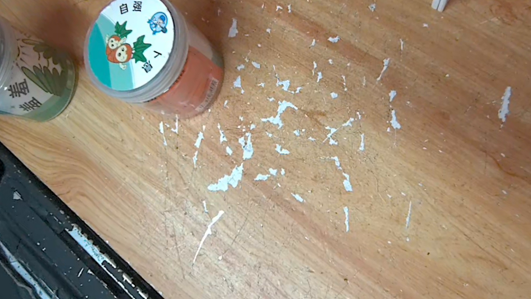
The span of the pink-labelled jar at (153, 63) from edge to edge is 3.0 in.
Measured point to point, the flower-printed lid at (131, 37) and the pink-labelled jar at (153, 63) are 1.2 in apart.
